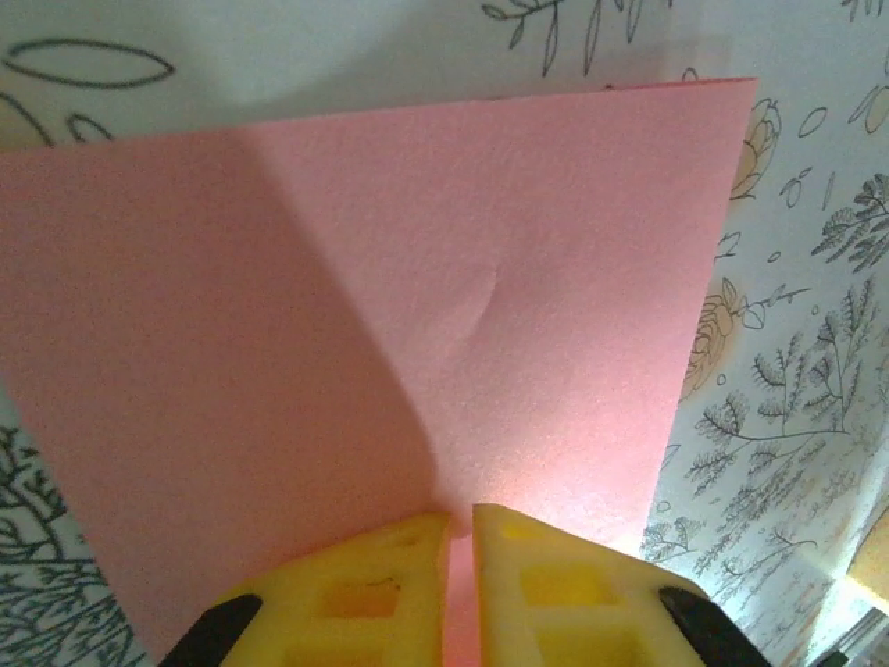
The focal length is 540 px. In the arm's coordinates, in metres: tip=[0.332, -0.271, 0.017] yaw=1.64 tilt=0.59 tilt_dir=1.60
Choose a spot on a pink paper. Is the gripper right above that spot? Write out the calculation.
Pink paper: pixel (288, 336)
Where the gripper would land: (456, 529)
Offset right in the picture ≈ -0.023 m
Offset up in the picture ≈ 0.045 m
Picture right, in the arm's axes = (cos(yaw), sin(yaw)) = (cos(1.64), sin(1.64)) = (-0.069, 0.998)
Picture up, in the arm's axes = (-sin(yaw), cos(yaw)) = (-0.998, -0.069)
Move = offset right · picture right + offset up · picture up = -0.023 · (-0.069, 0.998) + 0.045 · (-0.998, -0.069) = (-0.043, -0.026) m
Goal = tip + move = (0.332, -0.271) + (-0.043, -0.026) = (0.289, -0.297) m
Distance to move = √((-0.043)² + (-0.026)²) = 0.050 m
Lined up (within 0.02 m)? 0.050 ≥ 0.02, so no
